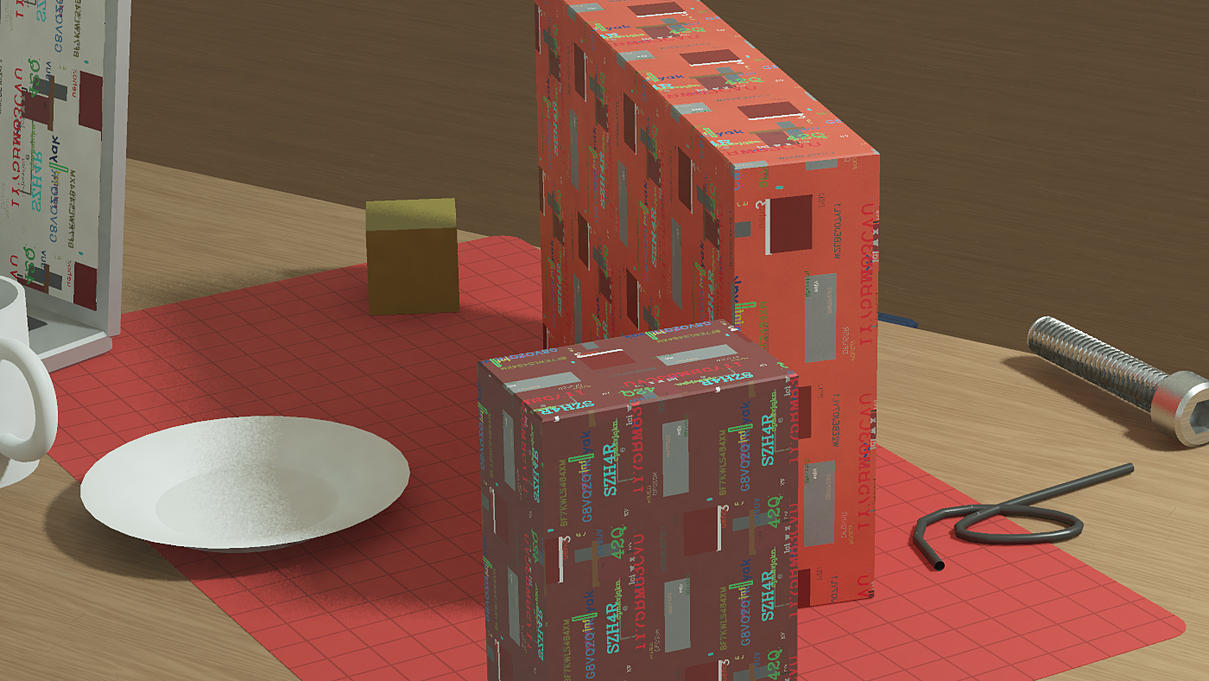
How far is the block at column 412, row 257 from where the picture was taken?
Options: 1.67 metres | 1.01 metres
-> 1.67 metres
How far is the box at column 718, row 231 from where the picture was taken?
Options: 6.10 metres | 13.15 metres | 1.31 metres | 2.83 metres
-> 1.31 metres
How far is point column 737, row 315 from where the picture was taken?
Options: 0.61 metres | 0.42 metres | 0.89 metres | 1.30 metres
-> 1.30 metres
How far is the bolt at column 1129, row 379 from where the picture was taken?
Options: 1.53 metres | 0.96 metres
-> 1.53 metres
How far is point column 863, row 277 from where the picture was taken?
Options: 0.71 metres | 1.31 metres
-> 1.31 metres
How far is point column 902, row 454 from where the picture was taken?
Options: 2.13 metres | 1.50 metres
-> 1.50 metres
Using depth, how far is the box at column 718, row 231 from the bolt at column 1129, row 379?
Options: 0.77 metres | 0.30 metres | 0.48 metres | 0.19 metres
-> 0.30 metres
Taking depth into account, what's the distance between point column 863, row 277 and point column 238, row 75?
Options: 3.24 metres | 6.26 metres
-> 3.24 metres
